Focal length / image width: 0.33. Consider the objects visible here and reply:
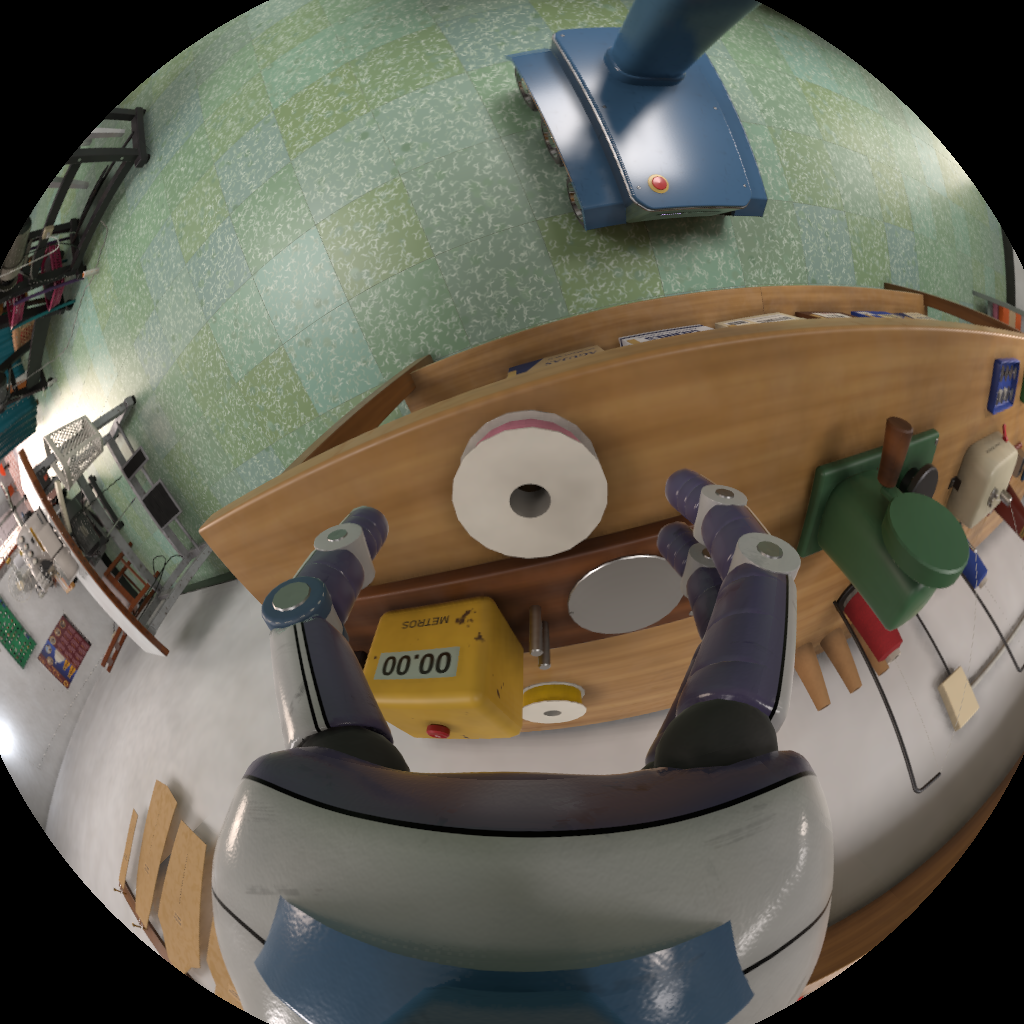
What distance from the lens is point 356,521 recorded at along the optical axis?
11.7 cm

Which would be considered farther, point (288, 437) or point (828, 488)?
point (288, 437)

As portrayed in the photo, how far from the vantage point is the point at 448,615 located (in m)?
0.250

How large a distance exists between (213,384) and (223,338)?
213 millimetres

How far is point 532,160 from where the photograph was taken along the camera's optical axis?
57.2cm

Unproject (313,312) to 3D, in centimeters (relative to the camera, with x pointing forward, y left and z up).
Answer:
(83.2, 63.4, 63.7)

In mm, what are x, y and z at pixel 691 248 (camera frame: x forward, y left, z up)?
(689, -524, 769)

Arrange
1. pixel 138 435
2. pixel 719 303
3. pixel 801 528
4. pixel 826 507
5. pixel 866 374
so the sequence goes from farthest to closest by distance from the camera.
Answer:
1. pixel 138 435
2. pixel 719 303
3. pixel 801 528
4. pixel 826 507
5. pixel 866 374

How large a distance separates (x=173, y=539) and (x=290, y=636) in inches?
96.12

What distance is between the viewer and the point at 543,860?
18 mm

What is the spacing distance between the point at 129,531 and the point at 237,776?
2.635 m

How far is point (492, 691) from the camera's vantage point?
203 millimetres

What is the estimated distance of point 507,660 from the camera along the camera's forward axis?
24.7 cm

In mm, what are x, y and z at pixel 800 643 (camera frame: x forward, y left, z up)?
(368, -447, -204)

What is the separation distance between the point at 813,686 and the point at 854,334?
0.481 metres

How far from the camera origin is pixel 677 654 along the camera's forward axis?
0.354 m

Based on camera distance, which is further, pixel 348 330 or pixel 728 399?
pixel 348 330

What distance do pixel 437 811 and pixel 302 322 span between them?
124.8cm

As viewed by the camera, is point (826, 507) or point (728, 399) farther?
point (826, 507)

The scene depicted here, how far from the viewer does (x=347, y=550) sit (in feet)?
0.332

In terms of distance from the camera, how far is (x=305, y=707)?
47 mm

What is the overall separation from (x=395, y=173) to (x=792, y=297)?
1140 mm

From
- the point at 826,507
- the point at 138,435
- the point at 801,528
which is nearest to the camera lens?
the point at 826,507
